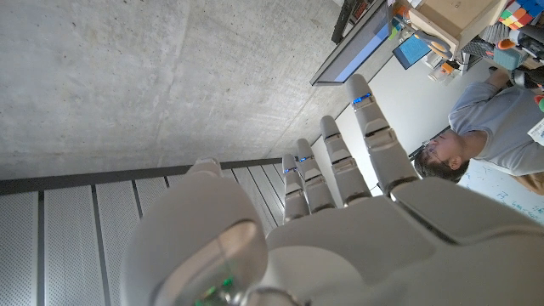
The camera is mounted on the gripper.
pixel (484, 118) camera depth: 101 centimetres
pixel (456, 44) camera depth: 46 centimetres
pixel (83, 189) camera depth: 110 centimetres
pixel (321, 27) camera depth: 125 centimetres
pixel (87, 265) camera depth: 93 centimetres
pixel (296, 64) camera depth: 138 centimetres
